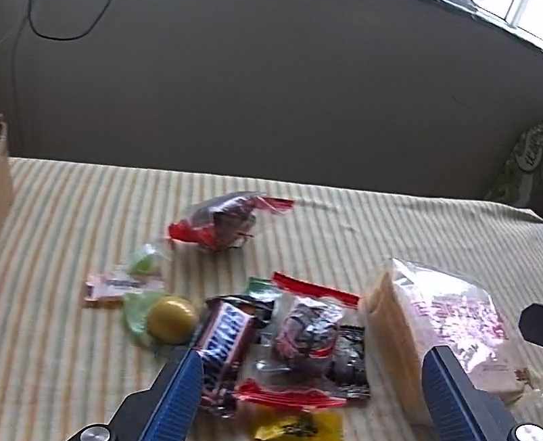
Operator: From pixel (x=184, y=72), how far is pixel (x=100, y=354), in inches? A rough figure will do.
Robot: roughly 22 inches
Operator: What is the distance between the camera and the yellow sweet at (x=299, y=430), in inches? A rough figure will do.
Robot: roughly 7 inches
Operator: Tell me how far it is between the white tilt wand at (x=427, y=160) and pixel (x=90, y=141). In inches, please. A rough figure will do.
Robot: There isn't a white tilt wand in this view.
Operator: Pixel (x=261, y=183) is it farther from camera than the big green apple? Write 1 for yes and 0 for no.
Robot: I don't see the big green apple anywhere in the frame.
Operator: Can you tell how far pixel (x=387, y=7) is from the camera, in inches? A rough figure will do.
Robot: roughly 25 inches
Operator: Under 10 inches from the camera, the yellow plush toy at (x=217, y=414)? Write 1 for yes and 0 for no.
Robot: I don't see any yellow plush toy in this image.
